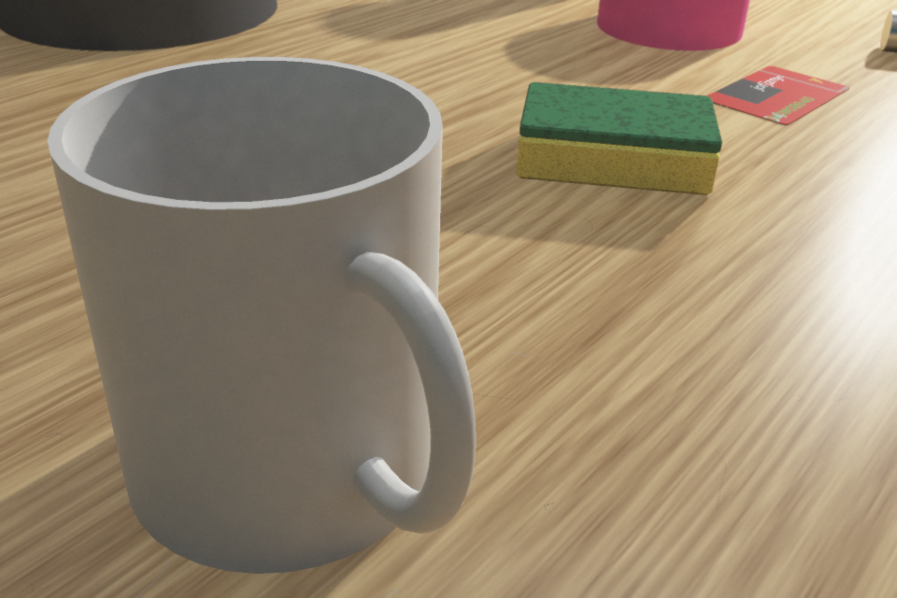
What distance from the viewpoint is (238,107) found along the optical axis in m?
0.26

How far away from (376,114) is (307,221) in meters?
0.07

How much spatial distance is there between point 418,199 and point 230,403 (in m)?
0.06

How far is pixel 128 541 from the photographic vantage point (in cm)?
25.0

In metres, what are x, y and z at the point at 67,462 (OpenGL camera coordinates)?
(-0.113, -0.049, -0.274)

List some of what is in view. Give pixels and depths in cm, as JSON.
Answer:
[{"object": "card", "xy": [777, 94], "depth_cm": 54.7}, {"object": "mug", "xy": [269, 306], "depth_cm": 19.6}]

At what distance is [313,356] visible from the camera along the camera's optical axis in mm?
207

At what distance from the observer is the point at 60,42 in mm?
581

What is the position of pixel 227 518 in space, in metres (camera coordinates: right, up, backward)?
(-0.056, -0.055, -0.231)

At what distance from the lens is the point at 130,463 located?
0.788 feet

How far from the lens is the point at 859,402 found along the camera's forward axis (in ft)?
1.01

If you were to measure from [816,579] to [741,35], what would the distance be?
478 mm

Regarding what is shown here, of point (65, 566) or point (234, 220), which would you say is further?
point (65, 566)

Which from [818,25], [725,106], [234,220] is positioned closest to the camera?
[234,220]

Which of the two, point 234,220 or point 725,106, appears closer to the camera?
point 234,220

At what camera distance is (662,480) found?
0.28 meters

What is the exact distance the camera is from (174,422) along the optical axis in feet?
0.71

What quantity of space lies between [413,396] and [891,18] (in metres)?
0.52
